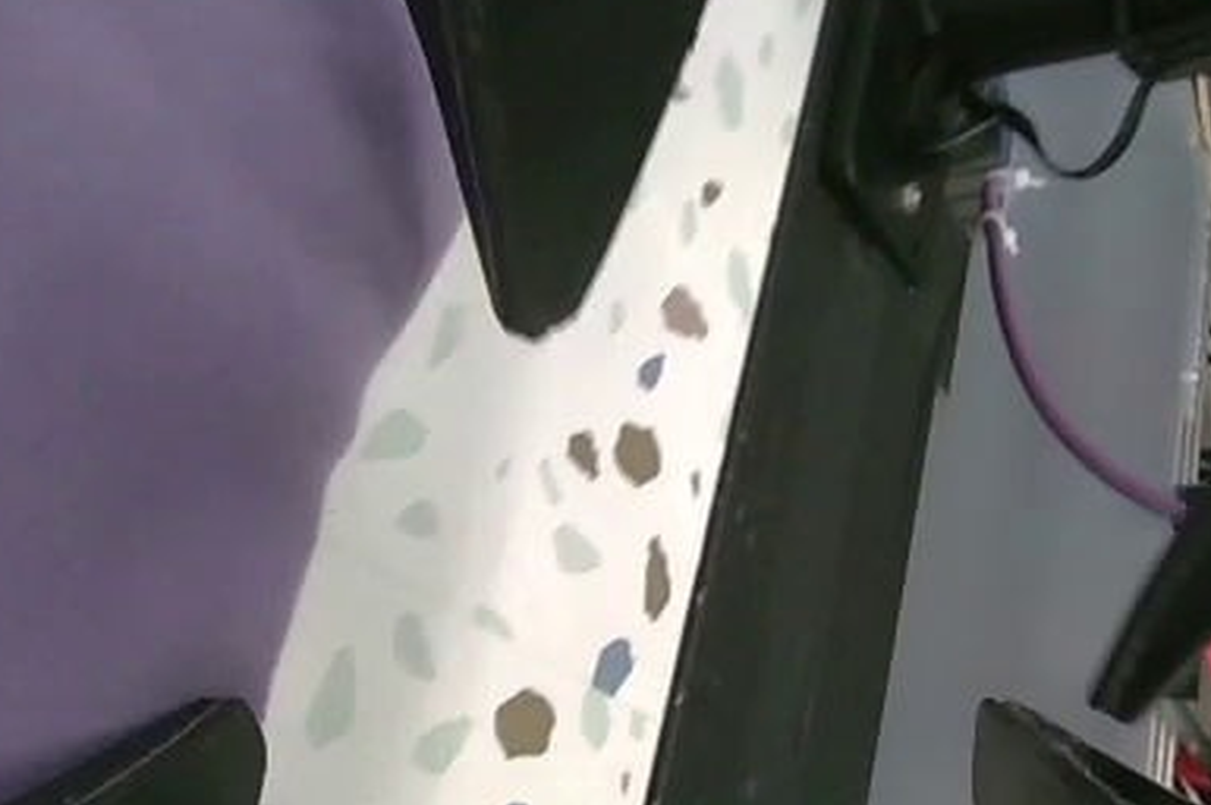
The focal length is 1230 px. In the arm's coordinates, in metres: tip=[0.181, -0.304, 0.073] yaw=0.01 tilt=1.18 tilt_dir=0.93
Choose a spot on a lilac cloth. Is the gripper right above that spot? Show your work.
Lilac cloth: at (61, 209)
Going straight down, the gripper lands at: (212, 671)
Gap right in the picture ≈ -0.040 m
Gap up in the picture ≈ 0.059 m
Picture right, in the arm's axes = (cos(yaw), sin(yaw)) = (cos(0.01), sin(0.01)) = (1.000, 0.010)
Picture up, in the arm's axes = (-sin(yaw), cos(yaw)) = (-0.010, 1.000)
Move = gap right * picture right + gap up * picture up = -0.040 * (1.000, 0.010) + 0.059 * (-0.010, 1.000) = (-0.041, 0.059) m
Target = tip + move = (0.181, -0.304) + (-0.041, 0.059) = (0.140, -0.245) m
Distance to move = sqrt((-0.041)^2 + 0.059^2) = 0.072 m
Lined up (within 0.02 m)? 0.072 >= 0.02, so no
